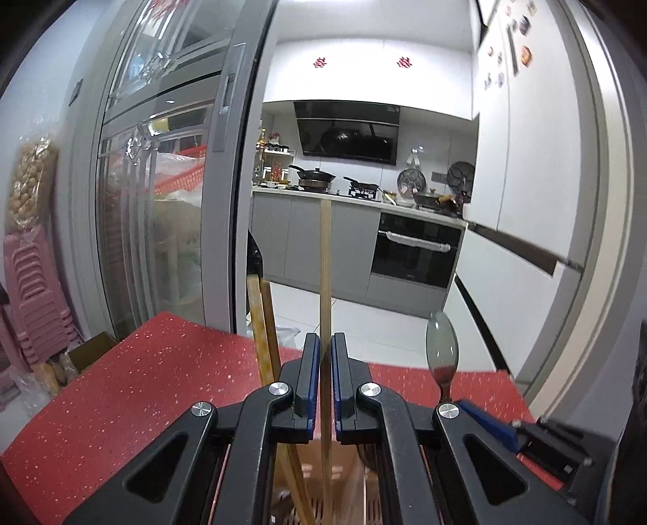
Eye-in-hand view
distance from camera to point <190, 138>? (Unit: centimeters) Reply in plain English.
In camera coordinates, point <190, 138> has a depth of 40.1 cm.
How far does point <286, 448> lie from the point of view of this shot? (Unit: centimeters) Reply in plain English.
From the viewpoint of this photo, point <286, 448> is 12.3 cm away.
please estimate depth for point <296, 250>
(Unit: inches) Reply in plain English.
Looking through the camera, point <296, 250> is about 76.1 in away.
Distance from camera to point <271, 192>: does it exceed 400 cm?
no
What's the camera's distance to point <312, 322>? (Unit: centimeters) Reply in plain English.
Point <312, 322> sits 157.1 cm from the camera.
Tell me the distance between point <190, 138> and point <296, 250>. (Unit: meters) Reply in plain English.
Point <296, 250> lies at a distance from point <190, 138> of about 1.535 m.
